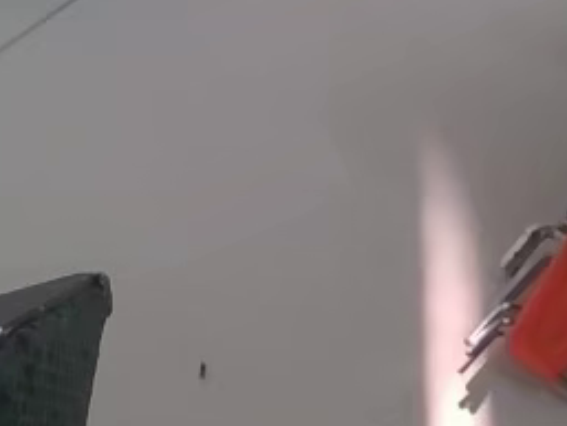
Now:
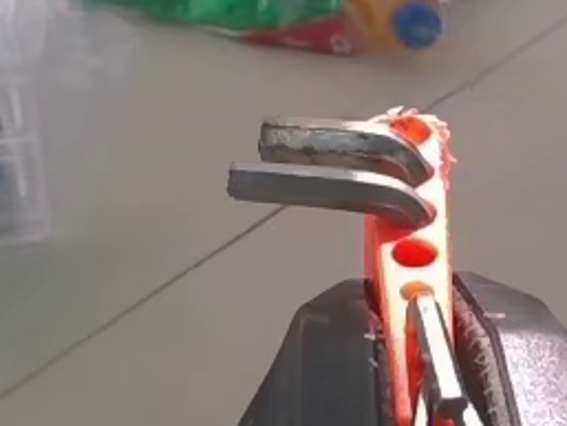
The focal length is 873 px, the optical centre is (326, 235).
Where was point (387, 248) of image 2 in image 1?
moved
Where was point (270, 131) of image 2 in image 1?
moved
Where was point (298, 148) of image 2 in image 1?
moved
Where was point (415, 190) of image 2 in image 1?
moved
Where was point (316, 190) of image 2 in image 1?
moved
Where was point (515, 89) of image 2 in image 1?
out of view
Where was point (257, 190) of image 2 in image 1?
moved
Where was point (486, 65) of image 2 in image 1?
out of view
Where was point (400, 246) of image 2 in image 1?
moved
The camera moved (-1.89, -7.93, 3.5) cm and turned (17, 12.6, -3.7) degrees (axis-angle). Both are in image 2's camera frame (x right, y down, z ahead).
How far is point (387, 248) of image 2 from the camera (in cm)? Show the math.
In image 1: it moved, so can't triangulate
Depth ~ 9.0 cm
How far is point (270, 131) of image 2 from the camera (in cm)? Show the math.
In image 1: it moved, so can't triangulate
Depth ~ 9.9 cm
